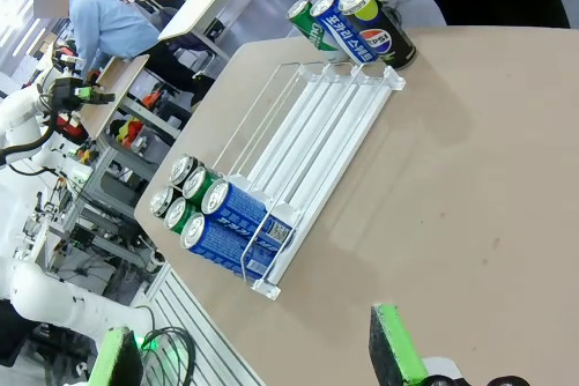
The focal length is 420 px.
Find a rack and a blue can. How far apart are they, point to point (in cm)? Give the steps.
Rack: pixel (313, 113), depth ≈ 72.4 cm
Blue can: pixel (229, 206), depth ≈ 53.1 cm
Offset across the image ≈ 20.4 cm
Depth offset = 72.4 − 53.1 = 19.3 cm
Total distance = √(offset across the image² + depth offset²) = √(20.4² + 19.3²) = 28.1 cm
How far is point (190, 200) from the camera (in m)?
0.596
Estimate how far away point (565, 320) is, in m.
0.309
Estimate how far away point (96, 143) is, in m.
2.623
